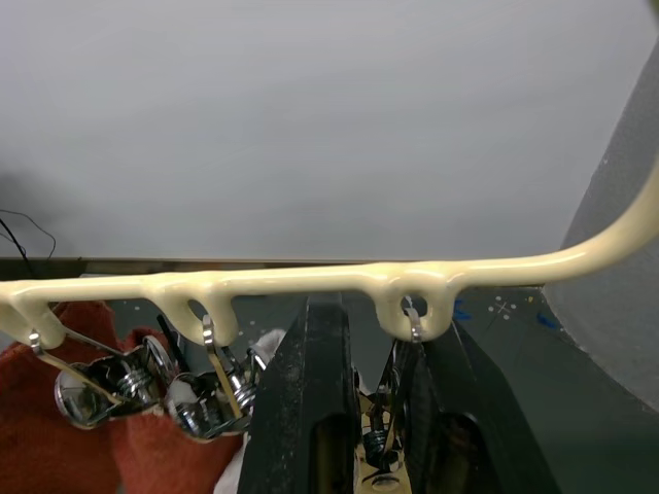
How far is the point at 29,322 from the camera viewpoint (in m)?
0.083

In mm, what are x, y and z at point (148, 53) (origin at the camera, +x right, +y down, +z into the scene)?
(-351, -375, 779)

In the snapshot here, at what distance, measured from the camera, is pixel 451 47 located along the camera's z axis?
0.747m

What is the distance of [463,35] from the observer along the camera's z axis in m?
0.734

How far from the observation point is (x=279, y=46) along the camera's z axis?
0.760 meters

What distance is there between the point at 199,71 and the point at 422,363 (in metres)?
0.857

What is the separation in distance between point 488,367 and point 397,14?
797 millimetres

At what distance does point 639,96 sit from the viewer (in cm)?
74.3

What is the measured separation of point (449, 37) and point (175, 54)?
52.0cm

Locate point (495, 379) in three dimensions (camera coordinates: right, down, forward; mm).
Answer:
(27, 22, 66)

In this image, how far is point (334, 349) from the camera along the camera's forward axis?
7.1 centimetres

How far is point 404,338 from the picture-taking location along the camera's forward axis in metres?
0.074

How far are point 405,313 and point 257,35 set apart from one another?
2.630 feet

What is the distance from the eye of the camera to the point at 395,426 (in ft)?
0.258

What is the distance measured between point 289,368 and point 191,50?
84.7 centimetres

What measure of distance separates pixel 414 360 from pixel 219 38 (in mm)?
828

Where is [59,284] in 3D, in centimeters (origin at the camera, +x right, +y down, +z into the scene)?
(-5.4, 0.8, 8.0)

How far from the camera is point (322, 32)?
746 millimetres
